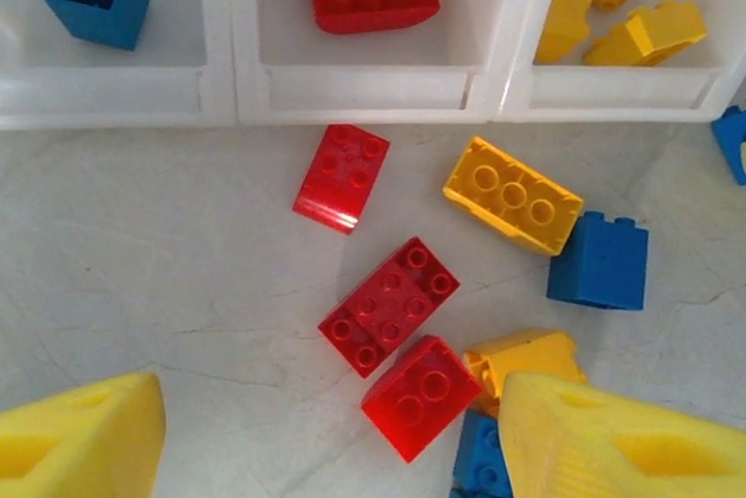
Prompt: Current distance from fingertips to the small blue brick @ (597, 271)? Give it in inches. Round it. Format: JSON
Response: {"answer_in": 8}

Prompt: Determine how far the end effector tips are from the yellow brick @ (492, 186). Give it in inches. Round it. Format: JSON
Response: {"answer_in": 8}

